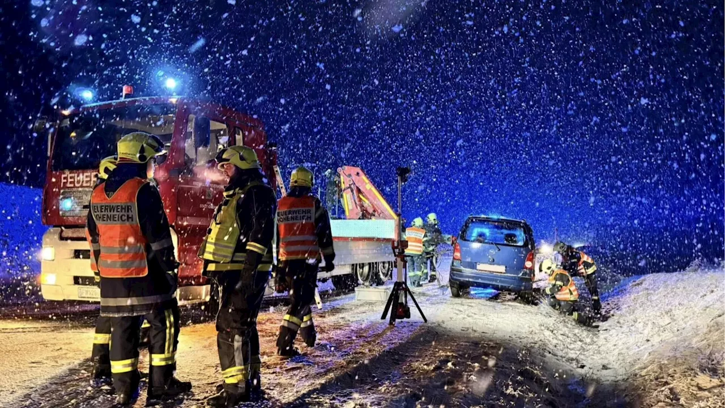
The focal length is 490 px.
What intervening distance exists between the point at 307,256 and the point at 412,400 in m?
1.78

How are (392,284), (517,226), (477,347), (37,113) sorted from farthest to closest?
1. (37,113)
2. (392,284)
3. (517,226)
4. (477,347)

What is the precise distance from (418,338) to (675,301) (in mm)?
6058

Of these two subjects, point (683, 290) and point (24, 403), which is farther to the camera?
point (683, 290)

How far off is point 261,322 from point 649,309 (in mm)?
7285

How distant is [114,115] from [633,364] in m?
7.56

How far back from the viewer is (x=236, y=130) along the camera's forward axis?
7.21m

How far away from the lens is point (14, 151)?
59.8 ft

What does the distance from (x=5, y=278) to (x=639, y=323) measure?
14.1 m

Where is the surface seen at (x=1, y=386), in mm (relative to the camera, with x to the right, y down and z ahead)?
(-2954, 1492, 3988)

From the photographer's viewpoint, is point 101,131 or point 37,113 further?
point 37,113

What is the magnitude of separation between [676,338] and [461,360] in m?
3.47

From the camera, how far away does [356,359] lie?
4.88 m

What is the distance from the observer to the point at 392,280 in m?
13.9

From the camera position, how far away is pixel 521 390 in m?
4.71

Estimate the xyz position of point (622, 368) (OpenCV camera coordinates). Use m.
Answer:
(3.32, 2.09, 6.21)

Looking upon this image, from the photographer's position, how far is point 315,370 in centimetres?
453

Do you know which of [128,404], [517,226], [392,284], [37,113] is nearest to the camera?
[128,404]

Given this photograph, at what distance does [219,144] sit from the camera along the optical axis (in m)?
7.05

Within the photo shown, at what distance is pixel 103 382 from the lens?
4.07 meters

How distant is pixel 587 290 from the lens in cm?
1420

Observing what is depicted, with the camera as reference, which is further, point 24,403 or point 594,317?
point 594,317

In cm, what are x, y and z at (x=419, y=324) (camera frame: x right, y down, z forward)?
(82, 171, 691)
